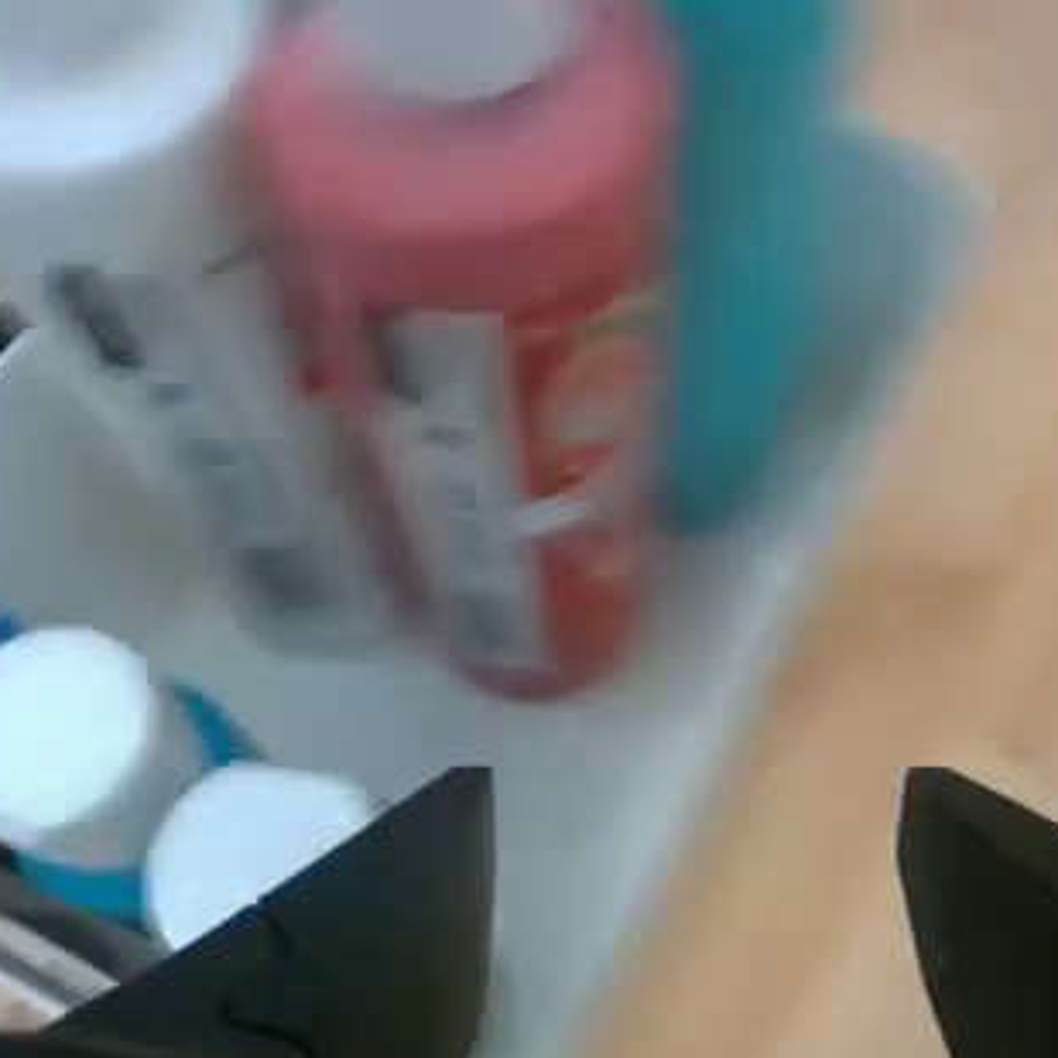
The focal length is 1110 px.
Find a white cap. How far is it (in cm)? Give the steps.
Location: (258, 820)
Opposite edges: (148, 897), (320, 778)
Apparent size = sqrt((320 - 148)**2 + (897 - 778)**2) = 209 px
Actual size ~ 2.3 cm
Depth = focal length * actual size / apparent size = 1110 * 2.3 / 209 = 12.2 cm
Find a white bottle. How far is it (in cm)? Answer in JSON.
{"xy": [53, 104], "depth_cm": 12.6}
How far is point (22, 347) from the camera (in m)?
0.185
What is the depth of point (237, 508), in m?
0.187
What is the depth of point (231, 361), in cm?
15.7
